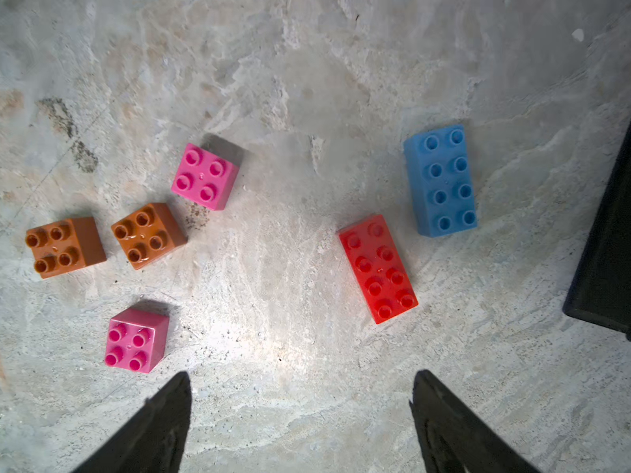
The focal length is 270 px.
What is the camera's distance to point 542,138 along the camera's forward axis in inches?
7.89

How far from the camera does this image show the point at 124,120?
0.172 m

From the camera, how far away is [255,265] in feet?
0.629

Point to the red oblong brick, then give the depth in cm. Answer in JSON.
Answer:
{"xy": [377, 267], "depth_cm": 17.9}

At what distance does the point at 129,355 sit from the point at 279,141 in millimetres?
171

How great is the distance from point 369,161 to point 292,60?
8.2 centimetres

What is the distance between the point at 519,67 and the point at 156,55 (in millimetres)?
248

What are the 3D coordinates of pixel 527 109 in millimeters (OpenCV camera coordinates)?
(149, -84, 197)

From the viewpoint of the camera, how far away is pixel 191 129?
17.7 centimetres

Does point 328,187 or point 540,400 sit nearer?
point 328,187

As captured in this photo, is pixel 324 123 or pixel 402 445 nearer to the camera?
pixel 324 123

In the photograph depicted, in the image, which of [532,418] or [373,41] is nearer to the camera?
[373,41]

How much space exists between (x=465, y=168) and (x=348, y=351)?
14.4 cm

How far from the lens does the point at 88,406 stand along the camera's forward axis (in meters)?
0.193

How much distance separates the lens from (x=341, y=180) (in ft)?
0.624

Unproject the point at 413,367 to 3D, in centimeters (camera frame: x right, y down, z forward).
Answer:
(7.5, 9.5, 21.2)

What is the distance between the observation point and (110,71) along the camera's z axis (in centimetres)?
16.8

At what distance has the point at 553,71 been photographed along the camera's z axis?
195 mm
